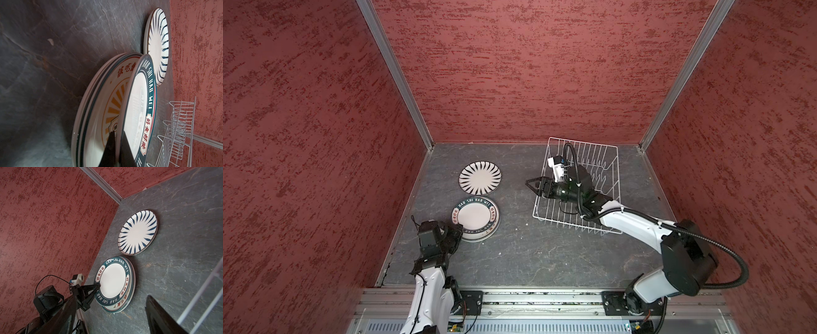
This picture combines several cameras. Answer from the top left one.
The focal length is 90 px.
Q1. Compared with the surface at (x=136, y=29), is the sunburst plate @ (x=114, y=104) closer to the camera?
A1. yep

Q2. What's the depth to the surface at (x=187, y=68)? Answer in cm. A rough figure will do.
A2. 50 centimeters

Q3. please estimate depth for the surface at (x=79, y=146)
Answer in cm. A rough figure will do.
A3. 8 centimeters

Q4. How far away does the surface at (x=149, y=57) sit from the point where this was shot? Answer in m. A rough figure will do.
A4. 0.14 meters

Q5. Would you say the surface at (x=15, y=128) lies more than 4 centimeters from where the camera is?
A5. yep

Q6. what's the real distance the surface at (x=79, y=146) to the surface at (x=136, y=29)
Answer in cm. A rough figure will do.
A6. 21 centimeters

